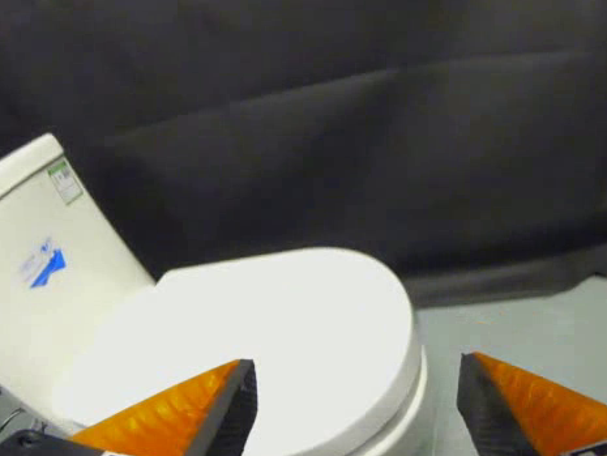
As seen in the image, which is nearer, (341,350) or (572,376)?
(341,350)

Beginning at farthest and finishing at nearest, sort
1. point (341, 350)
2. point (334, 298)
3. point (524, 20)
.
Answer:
point (524, 20) → point (334, 298) → point (341, 350)

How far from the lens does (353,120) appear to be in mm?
697

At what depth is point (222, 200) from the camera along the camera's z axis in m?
0.860

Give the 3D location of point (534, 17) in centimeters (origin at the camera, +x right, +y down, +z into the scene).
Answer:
(35.5, -37.2, 51.8)

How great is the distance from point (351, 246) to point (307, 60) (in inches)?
16.45

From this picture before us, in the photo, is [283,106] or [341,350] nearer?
[341,350]

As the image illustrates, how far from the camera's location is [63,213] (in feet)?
1.835

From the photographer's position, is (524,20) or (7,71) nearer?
(524,20)

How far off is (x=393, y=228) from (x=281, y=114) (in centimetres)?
32.1

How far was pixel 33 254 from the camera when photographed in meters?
0.496

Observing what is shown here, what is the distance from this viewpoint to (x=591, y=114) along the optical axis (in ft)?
1.905

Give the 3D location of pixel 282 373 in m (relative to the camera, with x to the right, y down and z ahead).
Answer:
(-0.021, 0.144, 0.352)

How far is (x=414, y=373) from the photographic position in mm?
319

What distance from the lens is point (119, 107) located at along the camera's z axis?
79.1 centimetres

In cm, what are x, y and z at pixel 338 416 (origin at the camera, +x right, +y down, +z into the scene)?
(2.1, 15.9, 28.5)

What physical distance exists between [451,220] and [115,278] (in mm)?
594

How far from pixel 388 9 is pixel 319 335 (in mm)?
546

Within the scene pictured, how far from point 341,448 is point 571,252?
0.687 m

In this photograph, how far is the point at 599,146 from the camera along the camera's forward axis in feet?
1.997

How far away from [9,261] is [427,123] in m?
0.674

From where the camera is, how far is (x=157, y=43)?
692 mm

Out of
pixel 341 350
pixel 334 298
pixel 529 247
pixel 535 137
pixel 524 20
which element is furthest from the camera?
pixel 529 247
